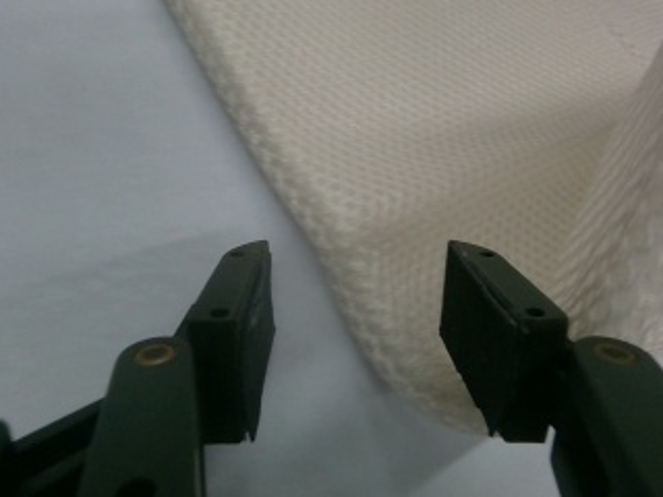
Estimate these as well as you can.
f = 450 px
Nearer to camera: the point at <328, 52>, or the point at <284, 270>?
The point at <284, 270>
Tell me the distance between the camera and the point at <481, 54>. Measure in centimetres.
Approximately 18.4 centimeters
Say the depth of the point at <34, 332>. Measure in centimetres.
Approximately 9.6 centimeters
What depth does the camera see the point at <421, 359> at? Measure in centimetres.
Approximately 10.8 centimeters
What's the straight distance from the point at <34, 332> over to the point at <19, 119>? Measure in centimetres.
Approximately 5.4 centimeters
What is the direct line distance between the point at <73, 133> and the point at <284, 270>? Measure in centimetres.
Approximately 6.5 centimeters
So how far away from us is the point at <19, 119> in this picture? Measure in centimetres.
Approximately 10.8 centimeters
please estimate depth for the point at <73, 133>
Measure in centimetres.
Approximately 11.2 centimeters
